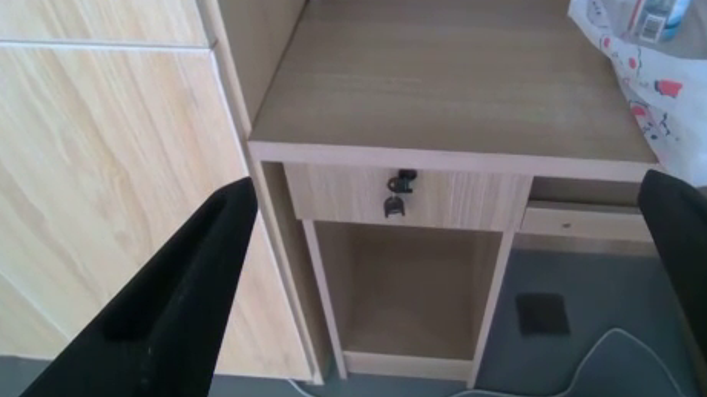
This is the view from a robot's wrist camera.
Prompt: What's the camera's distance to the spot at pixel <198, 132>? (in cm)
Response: 52.3

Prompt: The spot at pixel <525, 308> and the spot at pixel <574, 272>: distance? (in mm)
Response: 153

